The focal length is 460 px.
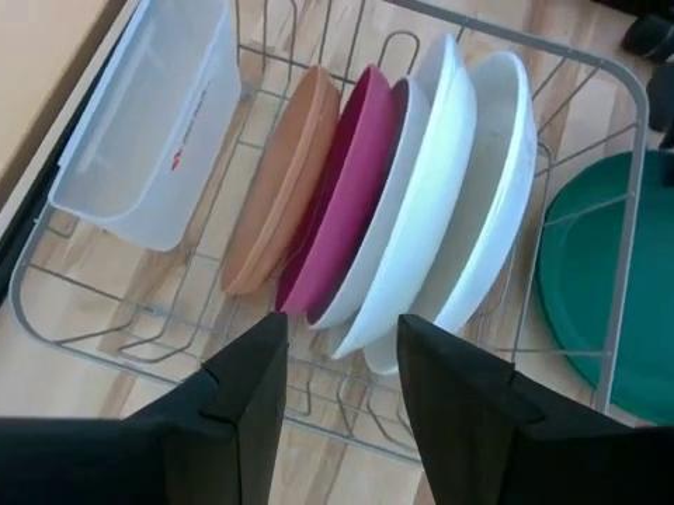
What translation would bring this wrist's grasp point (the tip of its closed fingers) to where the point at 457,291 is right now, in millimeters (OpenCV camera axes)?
(58, -1, 123)

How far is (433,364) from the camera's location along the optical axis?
0.083 meters

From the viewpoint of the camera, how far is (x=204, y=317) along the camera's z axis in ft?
1.330

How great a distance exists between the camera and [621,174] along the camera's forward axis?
46.3 centimetres

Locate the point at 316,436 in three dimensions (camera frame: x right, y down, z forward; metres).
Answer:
(-0.019, 0.161, 0.392)

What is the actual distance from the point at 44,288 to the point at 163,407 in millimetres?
413

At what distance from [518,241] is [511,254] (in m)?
0.018

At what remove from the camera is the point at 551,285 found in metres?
0.448

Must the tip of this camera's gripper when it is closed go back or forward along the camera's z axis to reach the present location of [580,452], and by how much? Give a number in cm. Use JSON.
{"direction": "back", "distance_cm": 6.2}

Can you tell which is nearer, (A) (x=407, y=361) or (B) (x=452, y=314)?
(A) (x=407, y=361)

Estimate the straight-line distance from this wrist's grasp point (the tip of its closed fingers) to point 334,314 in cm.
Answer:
17.1

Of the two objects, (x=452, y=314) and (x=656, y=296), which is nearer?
(x=452, y=314)

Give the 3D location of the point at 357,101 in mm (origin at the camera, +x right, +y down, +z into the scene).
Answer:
(13, -102, 309)

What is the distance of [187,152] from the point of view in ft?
1.055

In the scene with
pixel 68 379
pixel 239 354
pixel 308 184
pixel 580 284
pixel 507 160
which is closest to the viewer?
pixel 239 354

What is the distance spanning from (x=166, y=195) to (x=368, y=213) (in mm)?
144

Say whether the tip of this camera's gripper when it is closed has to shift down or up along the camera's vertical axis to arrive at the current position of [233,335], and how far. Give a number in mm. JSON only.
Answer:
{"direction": "down", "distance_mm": 55}

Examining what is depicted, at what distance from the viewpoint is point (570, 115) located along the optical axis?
0.511 metres

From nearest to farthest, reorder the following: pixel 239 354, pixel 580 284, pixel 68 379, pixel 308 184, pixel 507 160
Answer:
pixel 239 354, pixel 507 160, pixel 308 184, pixel 68 379, pixel 580 284

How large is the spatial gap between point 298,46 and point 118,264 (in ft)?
0.977

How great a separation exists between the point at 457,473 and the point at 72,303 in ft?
1.351

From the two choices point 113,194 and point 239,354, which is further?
point 113,194

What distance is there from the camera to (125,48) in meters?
0.302

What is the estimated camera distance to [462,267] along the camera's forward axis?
0.760 feet

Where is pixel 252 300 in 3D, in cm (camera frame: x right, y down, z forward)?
(-7.9, 4.5, 41.3)

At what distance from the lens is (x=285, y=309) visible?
0.294 metres

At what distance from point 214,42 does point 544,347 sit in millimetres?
388
